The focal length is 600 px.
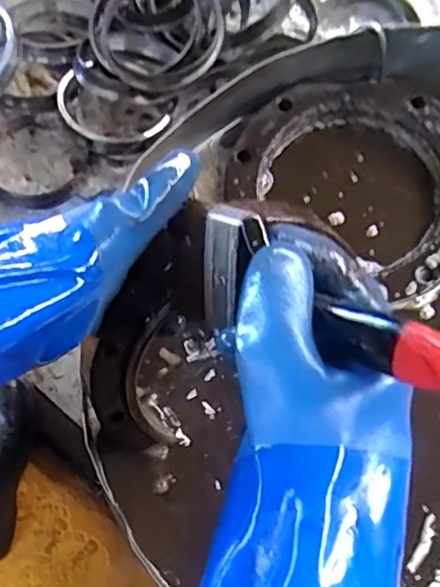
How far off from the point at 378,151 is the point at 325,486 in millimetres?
434

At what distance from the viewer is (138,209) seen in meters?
0.353

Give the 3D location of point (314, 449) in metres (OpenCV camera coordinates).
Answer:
(0.042, 0.071, 0.268)

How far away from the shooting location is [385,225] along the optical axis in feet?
1.953

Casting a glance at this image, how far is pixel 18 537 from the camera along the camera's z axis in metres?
0.755

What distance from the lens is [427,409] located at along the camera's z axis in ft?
1.670

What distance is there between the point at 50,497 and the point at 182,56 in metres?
0.671

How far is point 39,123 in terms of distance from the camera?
1.019 metres

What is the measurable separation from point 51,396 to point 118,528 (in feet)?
0.678

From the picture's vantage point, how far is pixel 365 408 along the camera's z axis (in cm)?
27.8

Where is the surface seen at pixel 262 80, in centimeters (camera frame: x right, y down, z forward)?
(3.3, -18.4, 60.5)

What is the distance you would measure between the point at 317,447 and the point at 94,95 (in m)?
0.862

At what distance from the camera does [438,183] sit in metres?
0.609

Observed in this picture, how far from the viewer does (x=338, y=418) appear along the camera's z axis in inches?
10.74

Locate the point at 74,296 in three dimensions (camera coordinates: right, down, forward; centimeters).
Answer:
(-8.5, 0.3, 34.8)

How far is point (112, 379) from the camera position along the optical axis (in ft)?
1.425
